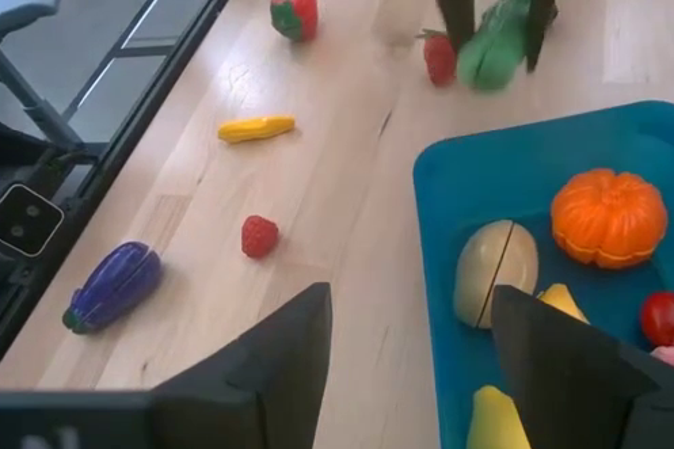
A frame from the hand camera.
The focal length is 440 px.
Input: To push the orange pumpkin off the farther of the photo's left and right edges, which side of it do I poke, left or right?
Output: right
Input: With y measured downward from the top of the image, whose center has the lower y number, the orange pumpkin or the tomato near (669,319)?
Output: the orange pumpkin
